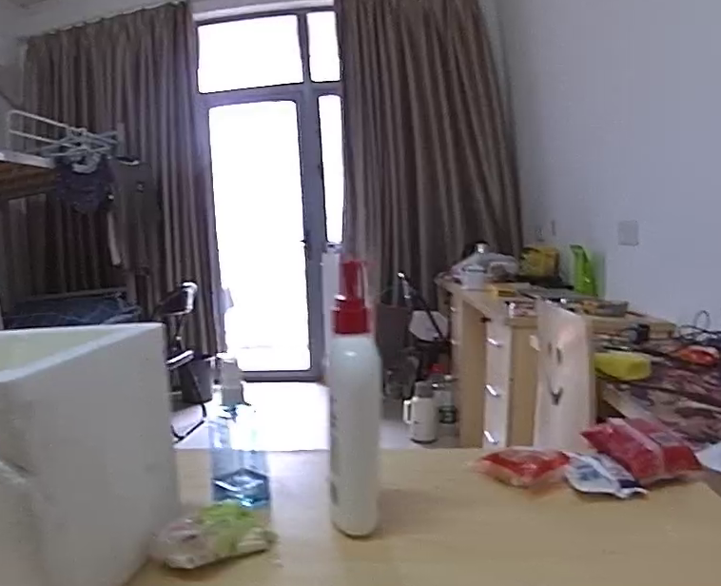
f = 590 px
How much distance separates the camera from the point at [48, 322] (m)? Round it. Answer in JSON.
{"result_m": 3.2}

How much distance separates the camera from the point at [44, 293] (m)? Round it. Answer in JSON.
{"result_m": 3.8}

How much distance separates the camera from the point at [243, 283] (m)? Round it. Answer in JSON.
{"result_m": 4.0}

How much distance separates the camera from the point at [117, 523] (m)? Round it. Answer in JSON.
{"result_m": 0.3}

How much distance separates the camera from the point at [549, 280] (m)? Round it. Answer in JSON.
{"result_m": 2.8}

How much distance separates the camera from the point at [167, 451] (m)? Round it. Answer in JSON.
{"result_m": 0.4}

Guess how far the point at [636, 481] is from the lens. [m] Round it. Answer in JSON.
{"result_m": 0.5}

